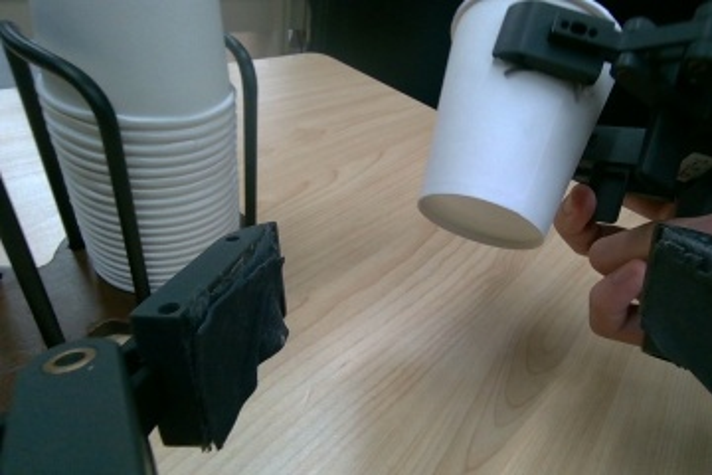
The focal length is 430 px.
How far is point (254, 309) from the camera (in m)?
0.08
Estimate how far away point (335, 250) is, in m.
0.30
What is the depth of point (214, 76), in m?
0.18
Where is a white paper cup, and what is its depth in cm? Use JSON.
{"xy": [517, 115], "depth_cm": 15.7}
